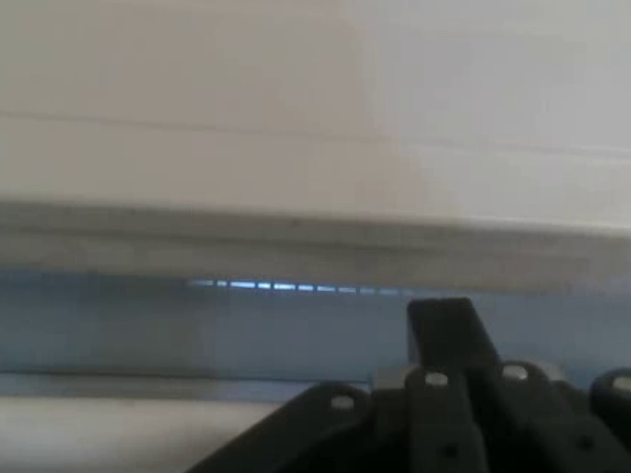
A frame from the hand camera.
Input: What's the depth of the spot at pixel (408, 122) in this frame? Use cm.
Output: around 18 centimeters
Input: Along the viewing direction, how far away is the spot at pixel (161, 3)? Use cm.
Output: around 19 centimeters
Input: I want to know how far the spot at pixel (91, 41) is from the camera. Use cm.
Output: around 18 centimeters
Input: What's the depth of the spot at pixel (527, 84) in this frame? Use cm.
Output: around 19 centimeters
